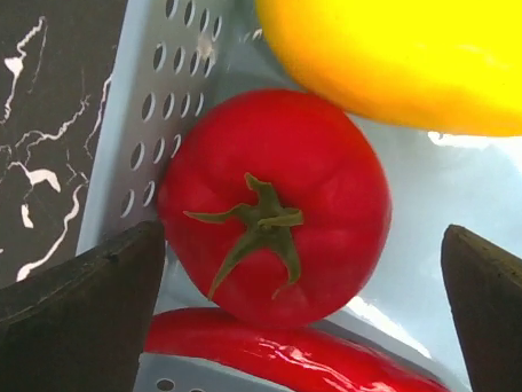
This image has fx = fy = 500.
Q1. how far r the fingers from the red pepper
Reply in plain English.
A1. The gap is 78 mm.

Q2. Estimate how much forward motion is left before the fingertips draw even with the yellow oval fruit. Reply in plain English.
A2. Approx. 52 mm.

Q3. Ignoring left-right and up-down, how far ahead of the fingers along the gripper's axis is the blue basket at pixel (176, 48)? Reply in plain English.
A3. The blue basket is 44 mm ahead.

Q4. How much do the fingers need to go left or right to get in line with the blue basket? Reply in plain English.
A4. Maybe 38 mm to the left.

Q5. How far must I translate sideways so my jaws align with the yellow oval fruit? Reply in plain English.
A5. Approximately 38 mm to the right.

